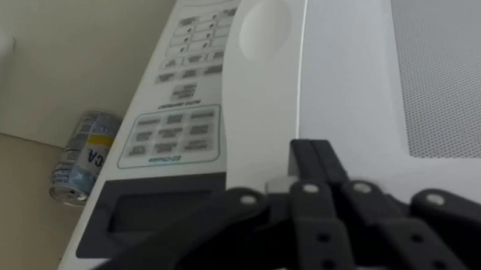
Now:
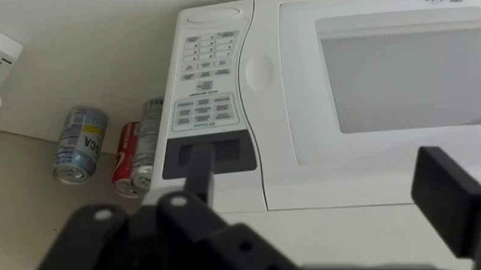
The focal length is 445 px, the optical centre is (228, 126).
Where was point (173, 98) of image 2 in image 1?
[135, 111]
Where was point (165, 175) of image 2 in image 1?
[79, 251]
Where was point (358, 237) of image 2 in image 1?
out of view
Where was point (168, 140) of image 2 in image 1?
[106, 184]
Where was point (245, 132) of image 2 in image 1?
[221, 177]
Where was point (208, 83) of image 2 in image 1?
[190, 88]
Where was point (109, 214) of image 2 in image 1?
on the gripper
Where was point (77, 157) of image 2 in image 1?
[77, 176]
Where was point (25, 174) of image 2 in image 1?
[34, 190]
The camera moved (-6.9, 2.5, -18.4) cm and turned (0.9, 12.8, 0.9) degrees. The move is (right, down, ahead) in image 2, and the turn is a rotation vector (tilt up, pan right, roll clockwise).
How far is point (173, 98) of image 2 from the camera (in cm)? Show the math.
Same point in image 1: (135, 111)
Lens distortion: small
Corrected for the turn = (135, 111) rotated by (-0.9, -12.8, -0.9) degrees = (24, 120)
Shift in x = 24 − 173 = -149 px
Pixels from centre = 24 − 228 = -204 px
Depth = (focal length × move right − pixels from centre × move ahead) ÷ shift = (445 × (-6.9) − (-204) × (-18.4)) ÷ (-149) = (-3070.5 − 3753.6) ÷ (-149) = -6824.1 ÷ (-149) = 45.8 cm
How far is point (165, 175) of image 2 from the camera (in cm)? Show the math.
Same point in image 1: (79, 251)
Lens distortion: small
Corrected for the turn = (79, 251) rotated by (-0.9, -12.8, -0.9) degrees = (-41, 276)
Shift in x = -41 − 165 = -206 px
Pixels from centre = -41 − 228 = -269 px
Depth = (focal length × move right − pixels from centre × move ahead) ÷ shift = (445 × (-6.9) − (-269) × (-18.4)) ÷ (-206) = (-3070.5 − 4949.6) ÷ (-206) = -8020.1 ÷ (-206) = 38.9 cm
